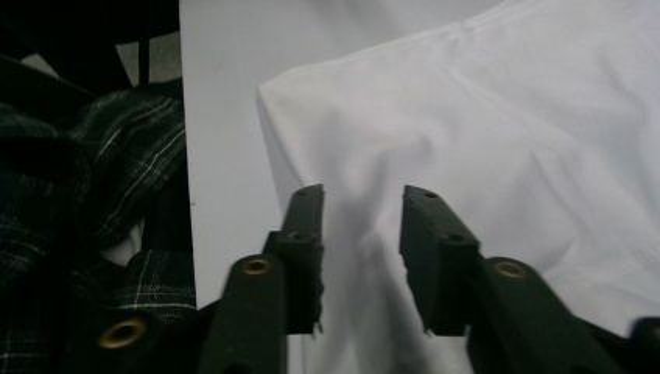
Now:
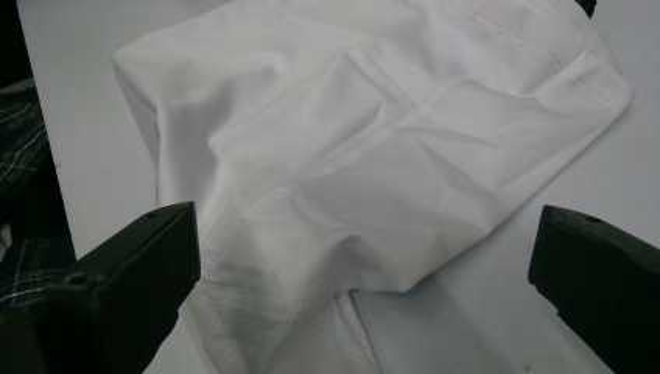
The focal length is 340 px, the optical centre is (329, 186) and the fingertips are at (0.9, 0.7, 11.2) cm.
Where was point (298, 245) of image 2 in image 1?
out of view
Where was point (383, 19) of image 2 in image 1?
[585, 109]
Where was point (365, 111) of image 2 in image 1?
[549, 247]
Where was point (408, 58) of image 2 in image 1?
[618, 180]
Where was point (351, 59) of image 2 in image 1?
[538, 164]
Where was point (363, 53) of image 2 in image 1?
[556, 159]
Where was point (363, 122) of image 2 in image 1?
[545, 262]
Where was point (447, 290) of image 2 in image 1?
out of view
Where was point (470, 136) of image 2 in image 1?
out of view
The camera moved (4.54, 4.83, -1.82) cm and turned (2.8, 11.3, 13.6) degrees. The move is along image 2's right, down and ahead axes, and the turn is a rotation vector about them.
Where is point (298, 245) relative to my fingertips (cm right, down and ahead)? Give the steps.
In image 1: out of view, so can't triangulate
Estimated depth ≈ 12.9 cm
Right of the camera = (x - centre x) · depth / focal length = (298 - 329) · 12.9 / 340 = -1.2 cm
Down from the camera = (y - centre y) · depth / focal length = (245 - 186) · 12.9 / 340 = 2.2 cm
Offset = (right, down, depth) - fingertips = (-1.2, 2.2, 12.9) - (0.9, 0.7, 11.2) = (-2.1, 1.5, 1.7) cm
Is that point where the fingertips would close? no
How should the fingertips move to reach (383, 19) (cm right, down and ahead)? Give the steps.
In image 1: (585, 109)
Lens distortion: small
With the camera's turn undone = (585, 109) rotated by (-2.8, -11.3, -13.6) degrees = (471, 90)
Parallax in x = 471 - 383 = 88 px
Pixels from centre = 471 - 329 = 142 px
Depth = (focal length · move right - pixels from centre · move ahead) / parallax = (340 · 4.54 - 142 · (-1.82)) / 88 = (1543.6 - (-258.44)) / 88 = 1802.04 / 88 = 20.5 cm
Right of the camera = (x - centre x) · depth / focal length = (383 - 329) · 20.5 / 340 = 3.3 cm
Down from the camera = (y - centre y) · depth / focal length = (19 - 186) · 20.5 / 340 = -10.1 cm
Offset = (right, down, depth) - fingertips = (3.3, -10.1, 20.5) - (0.9, 0.7, 11.2) = (2.4, -10.8, 9.3) cm
Is that point where the fingertips would close? no
